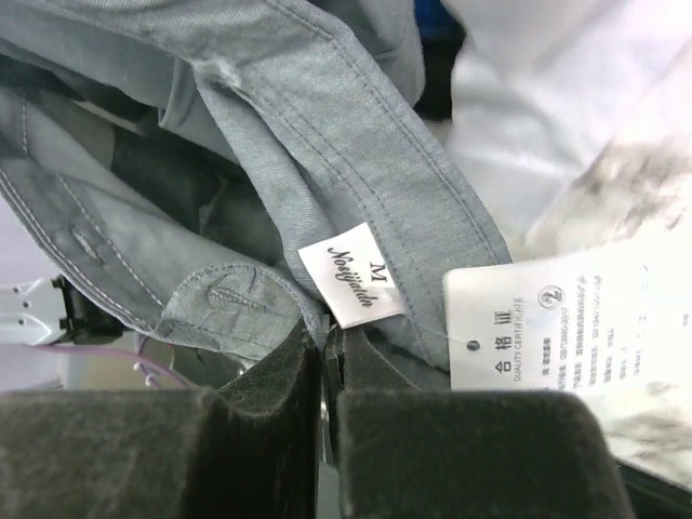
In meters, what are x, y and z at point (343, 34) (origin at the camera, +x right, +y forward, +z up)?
(-0.001, 0.106, 0.057)

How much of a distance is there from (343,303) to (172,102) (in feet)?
0.359

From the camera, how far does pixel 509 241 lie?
341mm

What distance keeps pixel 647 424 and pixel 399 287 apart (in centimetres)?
27.4

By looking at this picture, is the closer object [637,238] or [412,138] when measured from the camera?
[412,138]

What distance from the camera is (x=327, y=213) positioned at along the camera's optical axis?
0.417 ft

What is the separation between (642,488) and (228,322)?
0.317 meters

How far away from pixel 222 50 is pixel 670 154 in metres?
0.304

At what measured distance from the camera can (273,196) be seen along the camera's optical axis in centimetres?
12.7

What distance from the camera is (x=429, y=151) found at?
11.6 centimetres

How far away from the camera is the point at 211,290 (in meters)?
0.144

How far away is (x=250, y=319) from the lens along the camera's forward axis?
0.149m

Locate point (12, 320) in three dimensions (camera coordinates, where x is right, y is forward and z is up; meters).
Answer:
(-0.344, 0.431, -0.061)

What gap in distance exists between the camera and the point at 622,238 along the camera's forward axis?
0.298 meters

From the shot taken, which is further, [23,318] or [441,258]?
[23,318]

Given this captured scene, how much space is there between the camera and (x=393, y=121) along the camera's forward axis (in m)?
0.113

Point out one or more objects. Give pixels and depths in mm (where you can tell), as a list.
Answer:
- neck label (351,274): 127 mm
- white paper tag (562,325)

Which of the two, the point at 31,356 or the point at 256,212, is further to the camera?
the point at 31,356
